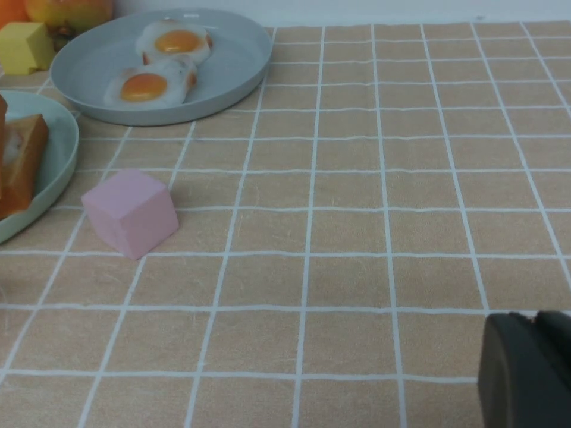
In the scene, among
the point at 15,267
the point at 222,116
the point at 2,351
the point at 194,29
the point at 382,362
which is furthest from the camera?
the point at 194,29

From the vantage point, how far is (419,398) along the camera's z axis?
0.242 meters

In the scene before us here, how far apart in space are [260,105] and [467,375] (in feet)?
0.904

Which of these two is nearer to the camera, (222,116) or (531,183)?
(531,183)

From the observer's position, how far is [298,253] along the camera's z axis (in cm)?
31.5

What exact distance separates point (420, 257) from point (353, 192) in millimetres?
69

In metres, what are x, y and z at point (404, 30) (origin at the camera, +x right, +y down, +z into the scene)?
(0.116, -0.181, 0.529)

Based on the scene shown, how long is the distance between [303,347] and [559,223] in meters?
0.174

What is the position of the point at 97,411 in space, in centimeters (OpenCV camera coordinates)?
(-8.6, 9.1, 25.1)

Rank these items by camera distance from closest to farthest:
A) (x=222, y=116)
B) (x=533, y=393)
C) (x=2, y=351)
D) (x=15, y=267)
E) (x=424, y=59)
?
(x=533, y=393)
(x=2, y=351)
(x=15, y=267)
(x=222, y=116)
(x=424, y=59)

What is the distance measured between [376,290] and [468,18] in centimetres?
35.9

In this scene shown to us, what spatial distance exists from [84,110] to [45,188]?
10.7 centimetres

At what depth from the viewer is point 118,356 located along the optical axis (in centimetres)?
27.3

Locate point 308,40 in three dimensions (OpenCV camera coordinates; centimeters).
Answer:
(2.2, -16.9, 52.7)

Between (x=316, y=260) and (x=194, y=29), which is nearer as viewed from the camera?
(x=316, y=260)

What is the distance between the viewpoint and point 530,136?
385 millimetres

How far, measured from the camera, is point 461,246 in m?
0.309

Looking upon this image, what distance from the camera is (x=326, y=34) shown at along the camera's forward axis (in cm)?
53.3

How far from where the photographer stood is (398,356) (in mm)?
258

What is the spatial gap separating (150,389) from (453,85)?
33.5 centimetres

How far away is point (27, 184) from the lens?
0.345 meters

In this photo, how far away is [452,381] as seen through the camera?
0.246 m

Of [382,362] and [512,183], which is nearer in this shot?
[382,362]
